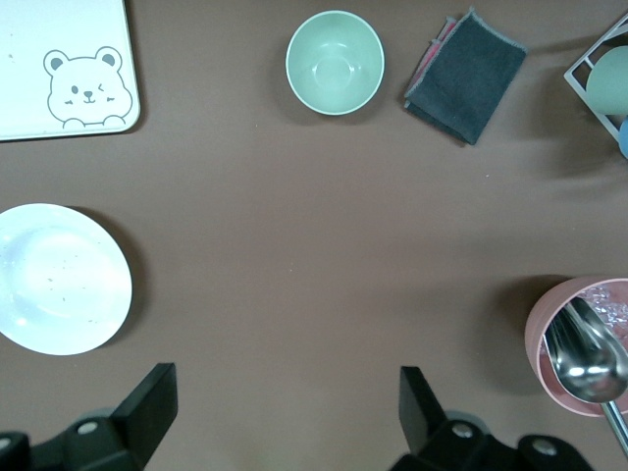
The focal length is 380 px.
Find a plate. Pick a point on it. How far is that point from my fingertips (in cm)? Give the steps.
Where the fingertips would meet: pixel (291, 375), depth ≈ 16.4 cm
Plate: pixel (66, 288), depth ≈ 56.6 cm
Forward = object depth − fingertip depth = 56.6 − 16.4 = 40.2 cm
Right of the fingertips ≈ -36.6 cm
Down from the fingertips ≈ 1.8 cm
Total distance = √(forward² + right² + down²) = √(40.2² + (-36.6)² + 1.8²) = 54.4 cm
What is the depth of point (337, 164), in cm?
53.9
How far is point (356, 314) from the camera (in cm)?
58.3
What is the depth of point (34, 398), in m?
0.61
